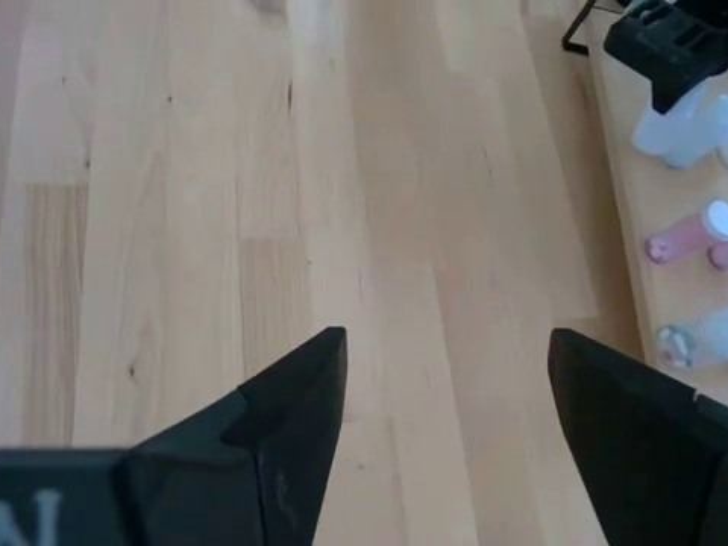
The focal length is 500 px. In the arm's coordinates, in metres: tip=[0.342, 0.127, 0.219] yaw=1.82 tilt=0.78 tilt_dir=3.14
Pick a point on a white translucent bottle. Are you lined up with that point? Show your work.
White translucent bottle: at (721, 338)
Going straight down, the gripper lands at: (333, 432)
Error right in the picture ≈ 0.233 m
Error up in the picture ≈ 0.055 m
Picture right, in the arm's axes = (cos(yaw), sin(yaw)) = (cos(1.82), sin(1.82)) = (-0.247, 0.969)
Picture up, in the arm's axes = (-sin(yaw), cos(yaw)) = (-0.969, -0.247)
Move = error right × picture right + error up × picture up = 0.233 × (-0.247, 0.969) + 0.055 × (-0.969, -0.247) = (-0.111, 0.212) m
New position = tip + move = (0.342, 0.127) + (-0.111, 0.212) = (0.231, 0.339) m
Length of the move = √((-0.111)² + 0.212²) = 0.239 m
Lined up (within 0.02 m)? 0.239 ≥ 0.02, so no
